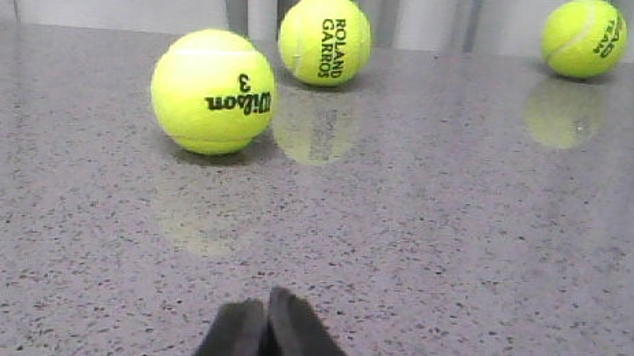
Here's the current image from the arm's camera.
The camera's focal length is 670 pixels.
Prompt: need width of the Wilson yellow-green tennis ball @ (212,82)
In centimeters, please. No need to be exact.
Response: 7

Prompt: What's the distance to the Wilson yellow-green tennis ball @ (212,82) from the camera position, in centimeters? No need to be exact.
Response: 34

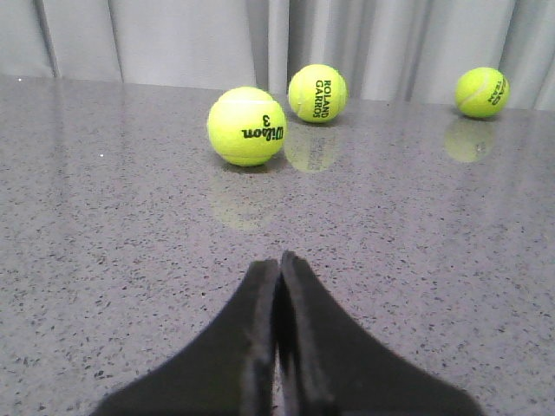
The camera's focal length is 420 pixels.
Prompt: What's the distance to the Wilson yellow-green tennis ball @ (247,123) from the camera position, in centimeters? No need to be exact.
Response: 34

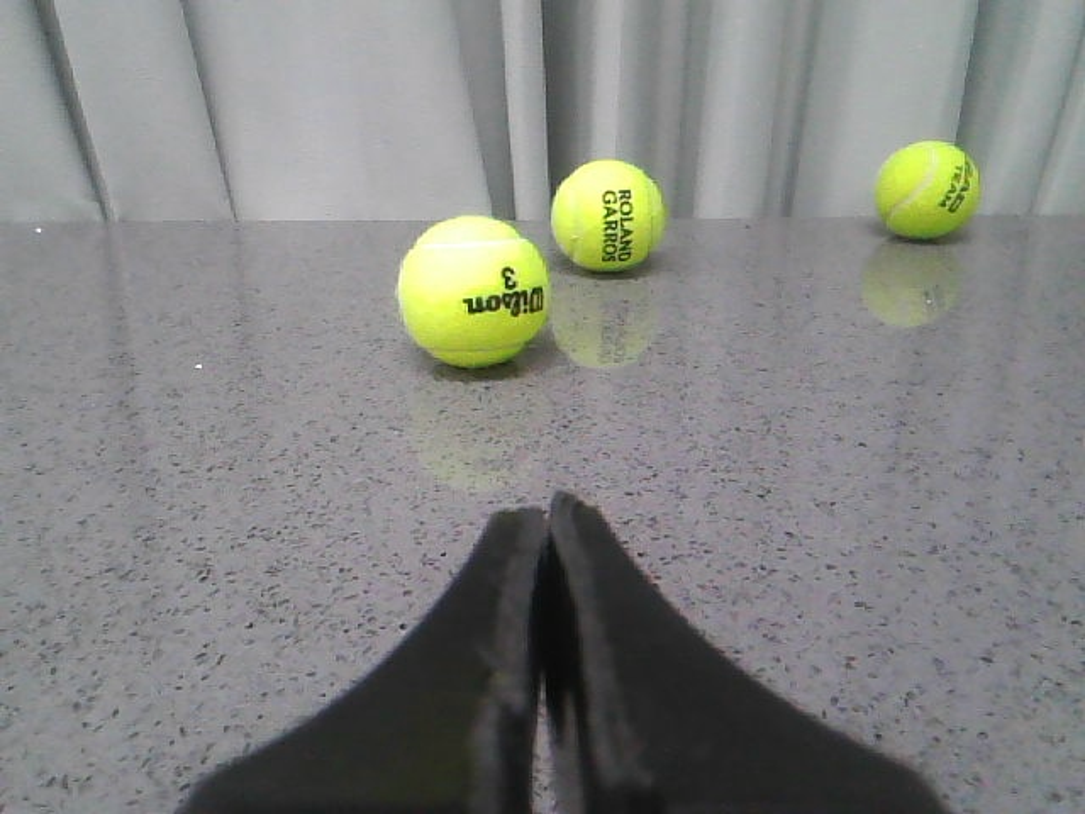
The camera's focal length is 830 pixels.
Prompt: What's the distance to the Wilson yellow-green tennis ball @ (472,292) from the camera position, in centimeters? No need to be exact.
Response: 35

